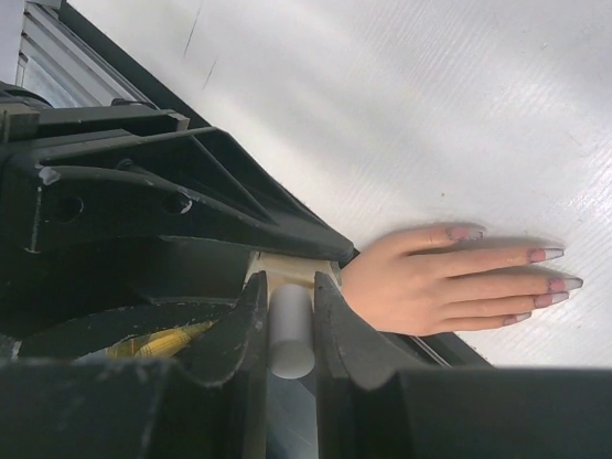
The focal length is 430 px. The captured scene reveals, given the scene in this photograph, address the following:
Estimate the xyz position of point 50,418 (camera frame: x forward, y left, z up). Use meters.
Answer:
(0.031, 0.019, -0.014)

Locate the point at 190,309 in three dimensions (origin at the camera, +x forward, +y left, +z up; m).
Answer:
(0.160, 0.043, -0.030)

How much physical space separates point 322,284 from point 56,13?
0.636m

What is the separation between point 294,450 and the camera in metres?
0.499

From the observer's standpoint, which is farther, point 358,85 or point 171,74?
point 171,74

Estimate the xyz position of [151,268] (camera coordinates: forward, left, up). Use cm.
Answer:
(16.1, 5.9, -1.5)

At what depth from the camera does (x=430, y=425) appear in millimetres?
32

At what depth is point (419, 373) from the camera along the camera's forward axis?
3.4 cm

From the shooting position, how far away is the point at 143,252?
167mm

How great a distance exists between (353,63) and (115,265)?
0.274 m

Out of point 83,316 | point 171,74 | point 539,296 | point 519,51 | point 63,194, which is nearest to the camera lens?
point 63,194

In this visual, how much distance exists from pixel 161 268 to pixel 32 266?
0.048 m

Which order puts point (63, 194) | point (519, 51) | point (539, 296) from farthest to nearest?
point (539, 296) > point (519, 51) > point (63, 194)

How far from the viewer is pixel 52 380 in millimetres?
33

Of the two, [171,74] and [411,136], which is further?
[171,74]

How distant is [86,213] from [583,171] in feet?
1.007

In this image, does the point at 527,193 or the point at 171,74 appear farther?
the point at 171,74

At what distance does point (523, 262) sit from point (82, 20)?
1.844ft

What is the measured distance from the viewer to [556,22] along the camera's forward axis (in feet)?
0.920

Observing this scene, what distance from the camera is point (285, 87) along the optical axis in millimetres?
395

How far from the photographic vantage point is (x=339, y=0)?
0.349m

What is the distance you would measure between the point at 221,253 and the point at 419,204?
216 mm

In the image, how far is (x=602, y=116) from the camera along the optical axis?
0.918 feet
